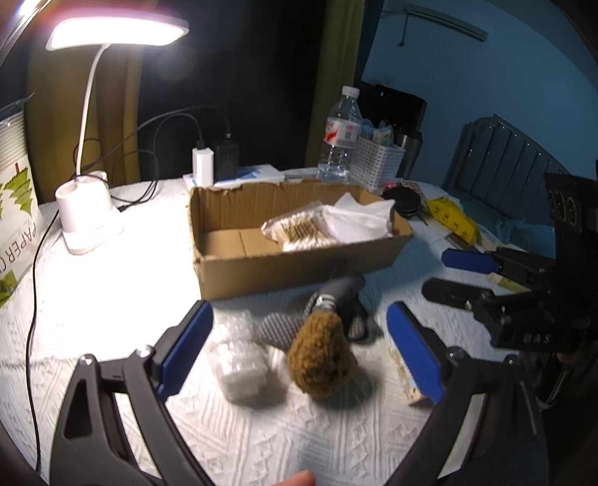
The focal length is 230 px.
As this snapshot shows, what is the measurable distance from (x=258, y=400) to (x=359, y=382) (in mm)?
90

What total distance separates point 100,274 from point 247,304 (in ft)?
0.60

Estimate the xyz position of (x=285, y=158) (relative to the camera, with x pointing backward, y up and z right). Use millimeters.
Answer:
(-1063, 405, -67)

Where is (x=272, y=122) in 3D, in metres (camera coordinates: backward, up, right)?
(-0.893, 0.515, -0.113)

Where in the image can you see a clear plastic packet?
(239, 360)

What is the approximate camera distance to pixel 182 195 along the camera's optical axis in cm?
36.1

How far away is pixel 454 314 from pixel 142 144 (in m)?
0.76

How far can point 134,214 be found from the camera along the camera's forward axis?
0.972 ft

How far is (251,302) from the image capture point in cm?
23.0

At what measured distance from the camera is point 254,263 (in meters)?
0.19

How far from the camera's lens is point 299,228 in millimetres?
275

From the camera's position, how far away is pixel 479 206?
1.69 meters

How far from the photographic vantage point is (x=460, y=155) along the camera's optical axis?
5.276ft

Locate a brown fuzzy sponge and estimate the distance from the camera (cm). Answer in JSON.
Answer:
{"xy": [320, 360], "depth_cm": 14.1}

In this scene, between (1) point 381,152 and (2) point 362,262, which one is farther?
(1) point 381,152

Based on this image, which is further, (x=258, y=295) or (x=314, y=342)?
(x=258, y=295)

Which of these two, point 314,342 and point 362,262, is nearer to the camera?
point 314,342

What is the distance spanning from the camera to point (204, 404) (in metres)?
0.14

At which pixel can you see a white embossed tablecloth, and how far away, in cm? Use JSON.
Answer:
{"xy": [111, 284], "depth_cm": 19.2}

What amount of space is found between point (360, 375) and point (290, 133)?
103.8 centimetres
